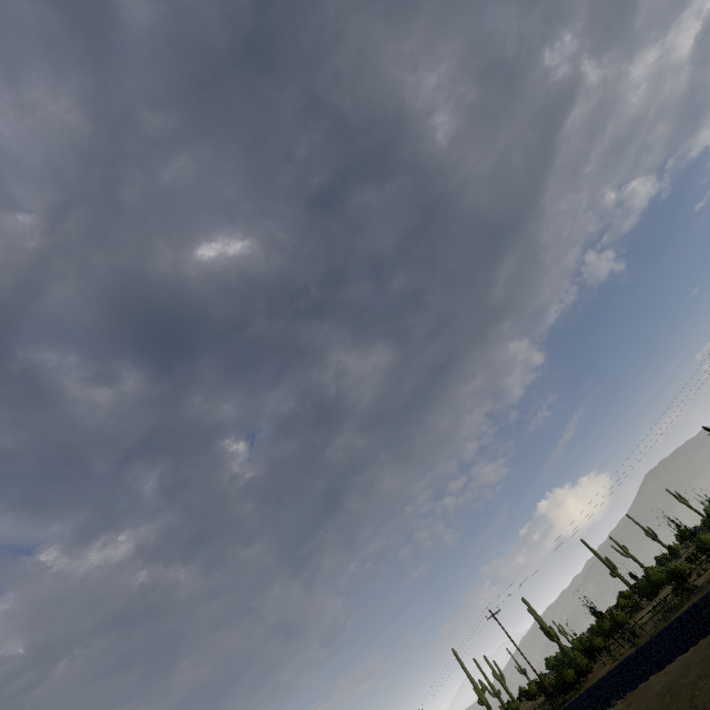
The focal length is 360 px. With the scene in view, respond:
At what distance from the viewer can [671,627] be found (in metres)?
21.7

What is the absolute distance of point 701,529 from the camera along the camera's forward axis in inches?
2121

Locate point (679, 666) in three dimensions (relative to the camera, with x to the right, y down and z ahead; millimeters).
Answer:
(14289, 13703, 15633)

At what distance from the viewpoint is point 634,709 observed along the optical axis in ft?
51.8

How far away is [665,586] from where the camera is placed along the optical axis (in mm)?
37938

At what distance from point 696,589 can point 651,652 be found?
300 inches

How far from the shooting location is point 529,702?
5306cm

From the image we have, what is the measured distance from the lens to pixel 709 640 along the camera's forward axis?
15.2m

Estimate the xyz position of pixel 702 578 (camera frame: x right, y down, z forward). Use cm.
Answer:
(2526, 1623, 2578)

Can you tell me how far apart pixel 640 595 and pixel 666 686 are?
3217 centimetres

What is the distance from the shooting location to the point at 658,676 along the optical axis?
16.7 metres

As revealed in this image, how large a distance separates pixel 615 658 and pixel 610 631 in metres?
9.45

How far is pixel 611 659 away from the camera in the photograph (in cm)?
2747

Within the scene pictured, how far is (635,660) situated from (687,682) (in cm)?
1185

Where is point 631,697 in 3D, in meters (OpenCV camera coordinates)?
(13.52, 16.72, 17.34)

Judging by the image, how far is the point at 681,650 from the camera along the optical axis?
1662 cm

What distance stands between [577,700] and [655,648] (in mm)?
10404
